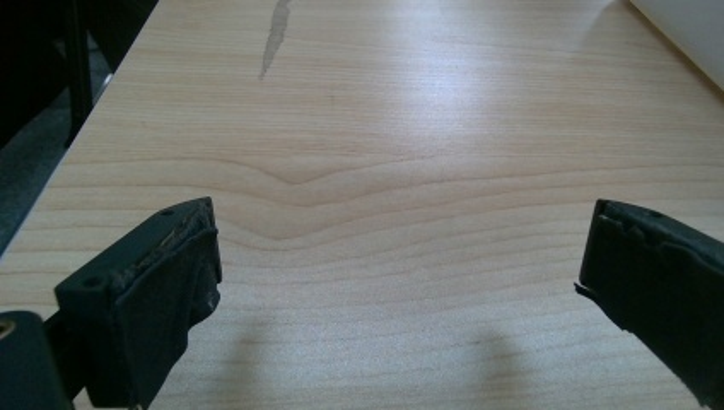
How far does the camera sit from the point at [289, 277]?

Roughly 120 mm.

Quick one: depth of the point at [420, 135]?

Roughly 163 mm.

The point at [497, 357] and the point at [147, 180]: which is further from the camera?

The point at [147, 180].

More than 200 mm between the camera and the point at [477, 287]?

Nope.

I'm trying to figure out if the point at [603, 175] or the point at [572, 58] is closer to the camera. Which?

The point at [603, 175].

